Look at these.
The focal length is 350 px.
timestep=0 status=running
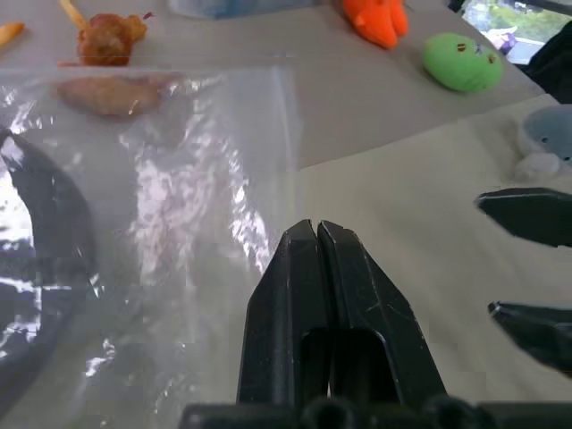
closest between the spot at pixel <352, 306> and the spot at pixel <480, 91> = the spot at pixel <352, 306>
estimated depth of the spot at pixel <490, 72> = 16 in
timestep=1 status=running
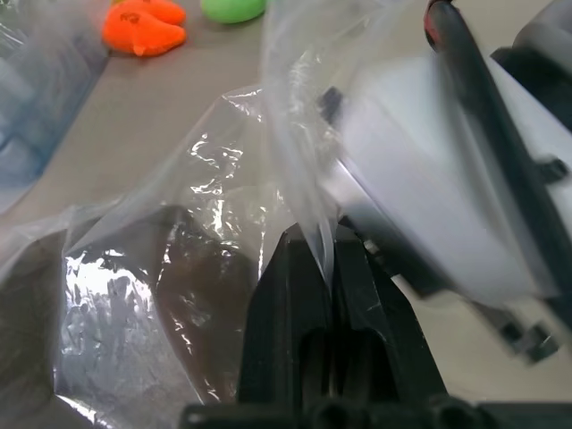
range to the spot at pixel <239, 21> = 15 in
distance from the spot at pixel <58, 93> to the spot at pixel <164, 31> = 5 in
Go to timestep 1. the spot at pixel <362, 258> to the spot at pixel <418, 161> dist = 1 in
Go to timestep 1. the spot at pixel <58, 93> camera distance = 13 in
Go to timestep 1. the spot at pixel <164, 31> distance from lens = 15 in
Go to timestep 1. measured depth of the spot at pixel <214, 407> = 2 in
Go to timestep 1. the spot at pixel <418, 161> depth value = 3 in
